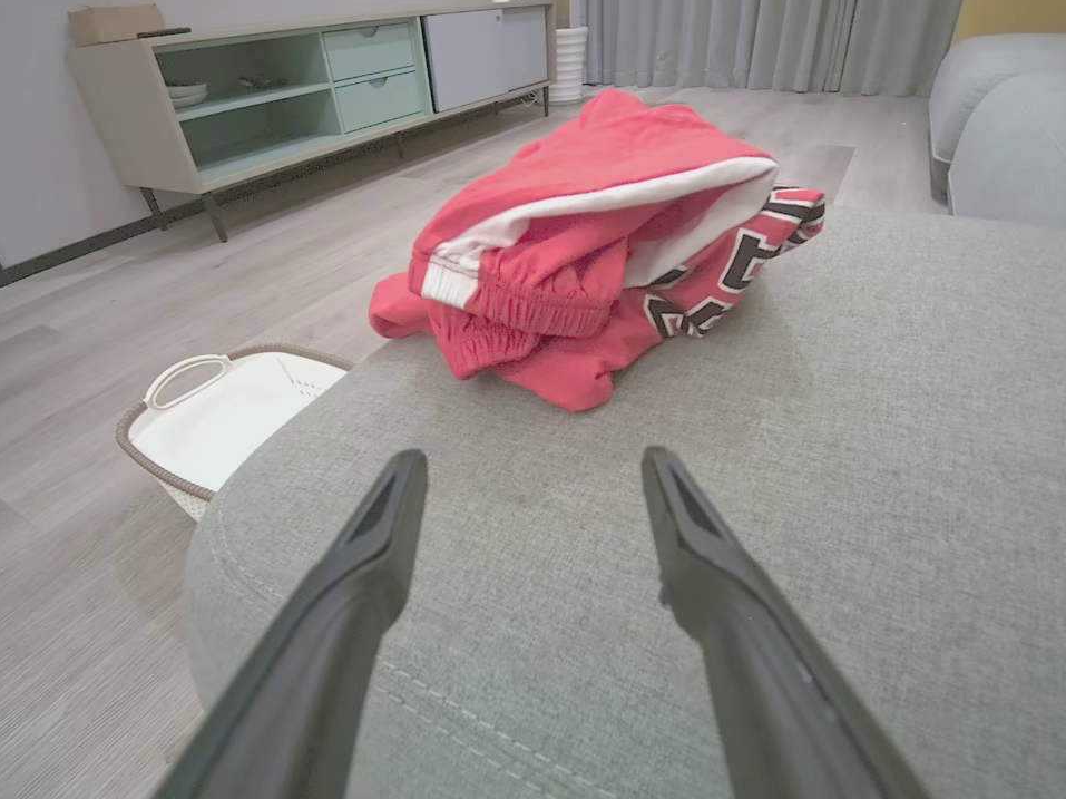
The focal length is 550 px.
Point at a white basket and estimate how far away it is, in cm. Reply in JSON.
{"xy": [192, 435], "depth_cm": 65.1}
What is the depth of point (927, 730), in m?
0.134
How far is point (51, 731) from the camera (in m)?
0.497
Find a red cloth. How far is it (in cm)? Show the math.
Location: (588, 256)
Edges: (446, 357), (748, 146)
Size in the image = sqrt((748 - 446)^2 + (357 - 146)^2) = 368 px
Actual size ≈ 14.5 cm
Depth = focal length * actual size / size in the image = 550 * 14.5 / 368 = 21.7 cm
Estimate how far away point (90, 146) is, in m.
1.459
